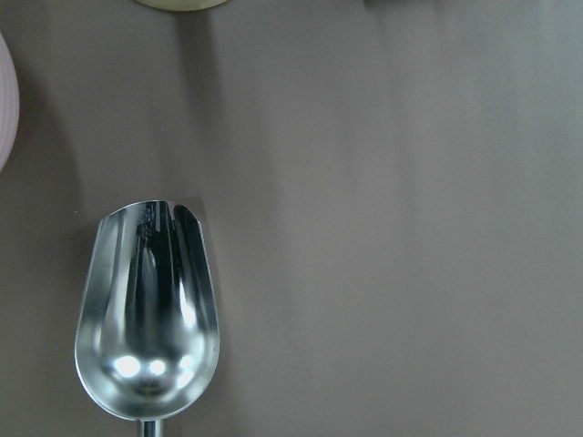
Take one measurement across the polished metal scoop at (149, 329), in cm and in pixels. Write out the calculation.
Physical size ≈ 14.6 cm
Opposite edges: (133, 418), (174, 204)
Apparent size = √((174 − 133)² + (418 − 204)²) = 218 px
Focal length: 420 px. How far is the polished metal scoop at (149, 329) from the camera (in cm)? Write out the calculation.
Depth = focal length × physical size ÷ apparent size = 420 × 14.6 ÷ 218 = 28.1 cm
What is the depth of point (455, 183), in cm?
32.2
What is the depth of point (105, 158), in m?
0.306
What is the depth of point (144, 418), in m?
0.277
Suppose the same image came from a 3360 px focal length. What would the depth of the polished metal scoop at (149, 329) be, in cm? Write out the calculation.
Depth = focal length × physical size ÷ apparent size = 3360 × 14.6 ÷ 218 = 225.0 cm
